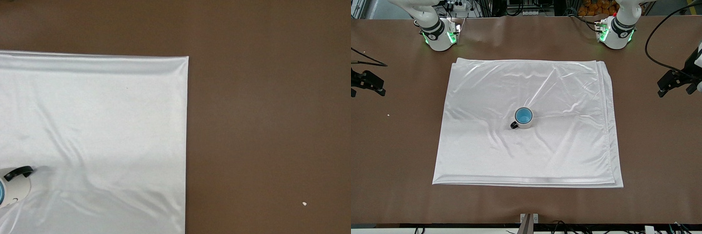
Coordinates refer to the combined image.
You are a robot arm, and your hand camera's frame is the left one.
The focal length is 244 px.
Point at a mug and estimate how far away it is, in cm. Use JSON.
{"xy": [14, 188], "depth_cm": 55.5}
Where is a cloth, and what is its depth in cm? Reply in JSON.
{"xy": [93, 144], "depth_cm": 60.9}
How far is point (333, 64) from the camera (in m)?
0.588
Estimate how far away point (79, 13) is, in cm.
58.5
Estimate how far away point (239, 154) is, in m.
0.609
